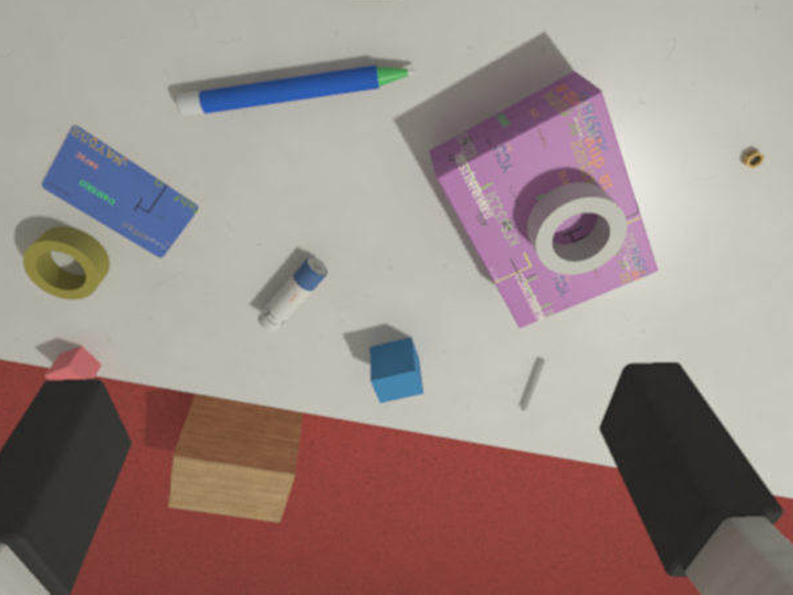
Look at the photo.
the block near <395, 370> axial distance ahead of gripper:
200 millimeters
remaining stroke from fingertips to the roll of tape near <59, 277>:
231 millimeters
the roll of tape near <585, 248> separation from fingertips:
240 millimeters
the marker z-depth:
285 millimeters
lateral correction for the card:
Left
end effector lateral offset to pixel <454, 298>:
Right by 70 millimeters
